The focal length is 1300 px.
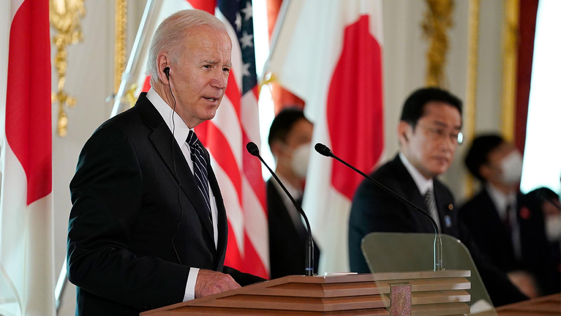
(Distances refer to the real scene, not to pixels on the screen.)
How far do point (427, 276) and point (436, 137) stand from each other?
4628mm

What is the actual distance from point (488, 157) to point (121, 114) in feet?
24.3

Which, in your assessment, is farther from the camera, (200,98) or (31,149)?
(31,149)

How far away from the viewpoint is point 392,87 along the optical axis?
11.2 meters

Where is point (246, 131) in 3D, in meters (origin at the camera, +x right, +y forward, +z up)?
(-0.19, 7.35, 0.15)

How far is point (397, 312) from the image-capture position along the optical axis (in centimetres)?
318

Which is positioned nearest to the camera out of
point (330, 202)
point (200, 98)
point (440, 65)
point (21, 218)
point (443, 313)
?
point (443, 313)

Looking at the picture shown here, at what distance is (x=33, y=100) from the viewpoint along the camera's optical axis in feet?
16.8

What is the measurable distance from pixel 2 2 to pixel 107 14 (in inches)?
71.6

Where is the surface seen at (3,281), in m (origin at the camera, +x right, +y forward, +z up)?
(-1.04, 4.90, -0.46)

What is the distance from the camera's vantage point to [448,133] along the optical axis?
7961 mm

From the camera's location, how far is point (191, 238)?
151 inches

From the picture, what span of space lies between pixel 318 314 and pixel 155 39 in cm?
160

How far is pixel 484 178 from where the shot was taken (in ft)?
35.0

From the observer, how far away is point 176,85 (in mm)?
4145

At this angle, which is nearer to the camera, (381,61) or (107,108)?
(107,108)

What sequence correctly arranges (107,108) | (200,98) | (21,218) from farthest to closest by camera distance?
(107,108)
(21,218)
(200,98)

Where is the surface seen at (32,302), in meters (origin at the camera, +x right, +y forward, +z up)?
(-0.95, 5.00, -0.56)

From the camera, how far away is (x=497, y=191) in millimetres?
10305

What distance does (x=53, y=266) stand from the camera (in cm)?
512

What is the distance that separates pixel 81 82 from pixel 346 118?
97.8 inches

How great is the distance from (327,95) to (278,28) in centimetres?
67
